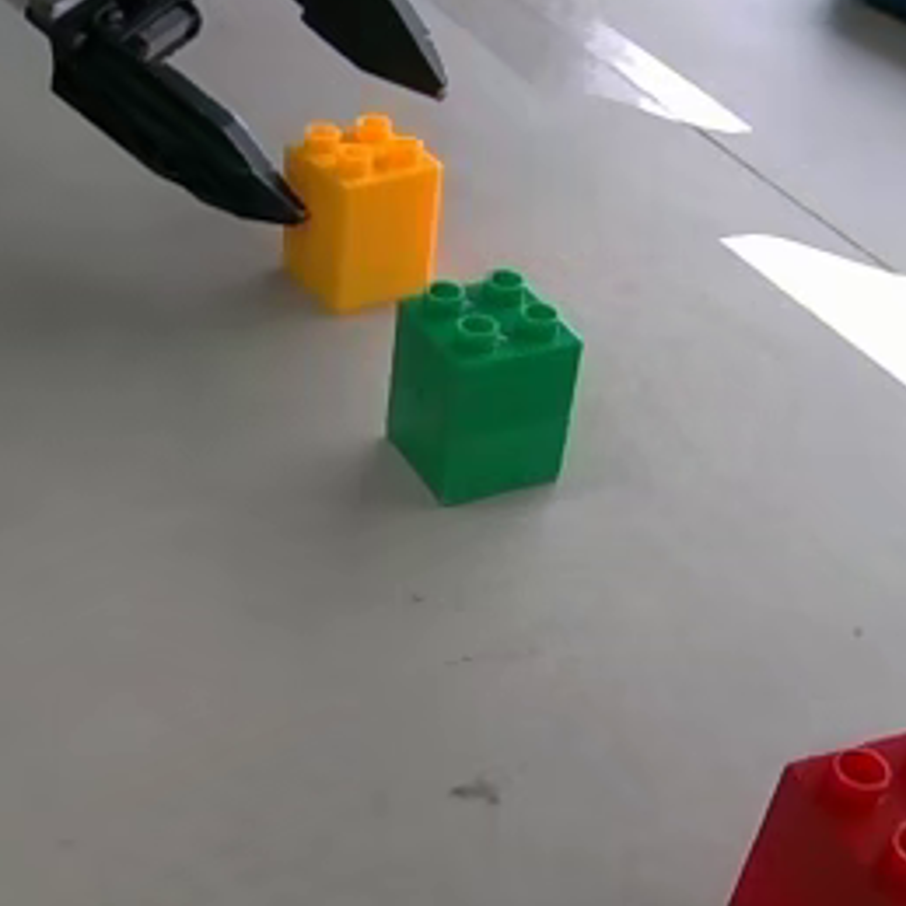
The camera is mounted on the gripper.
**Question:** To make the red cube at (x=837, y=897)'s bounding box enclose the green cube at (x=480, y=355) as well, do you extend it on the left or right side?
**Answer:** left

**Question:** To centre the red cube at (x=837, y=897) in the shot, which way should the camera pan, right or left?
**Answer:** right

